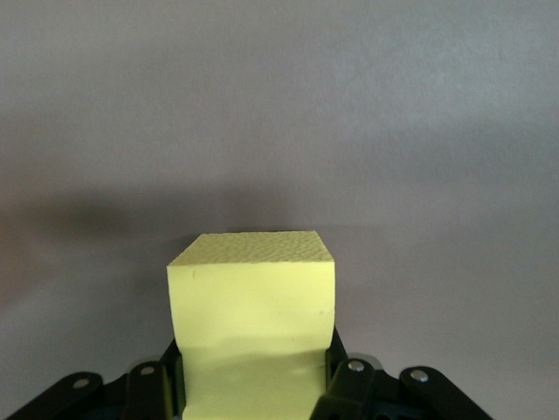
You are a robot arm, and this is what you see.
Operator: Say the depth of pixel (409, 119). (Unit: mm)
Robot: 183 mm.
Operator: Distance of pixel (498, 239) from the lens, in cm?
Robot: 19.6 cm.
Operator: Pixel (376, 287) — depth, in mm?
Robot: 202 mm.
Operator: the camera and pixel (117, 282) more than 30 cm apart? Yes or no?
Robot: No.
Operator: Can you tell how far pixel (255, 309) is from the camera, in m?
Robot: 0.125 m.
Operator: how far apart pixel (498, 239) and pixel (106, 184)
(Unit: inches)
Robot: 9.0 in.
